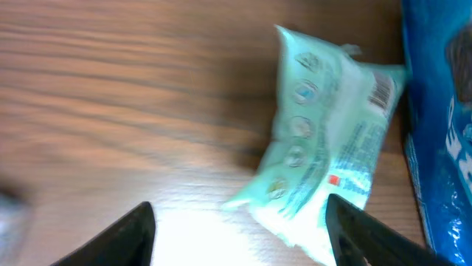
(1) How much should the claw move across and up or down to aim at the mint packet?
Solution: 5.6 cm right / 3.5 cm up
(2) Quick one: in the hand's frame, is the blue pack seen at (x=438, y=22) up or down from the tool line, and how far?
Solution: 7.2 cm up
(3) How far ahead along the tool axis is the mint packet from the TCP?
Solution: 5.4 cm
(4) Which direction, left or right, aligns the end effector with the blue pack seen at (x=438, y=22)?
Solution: Right
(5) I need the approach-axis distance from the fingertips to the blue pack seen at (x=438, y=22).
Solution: 7.0 cm
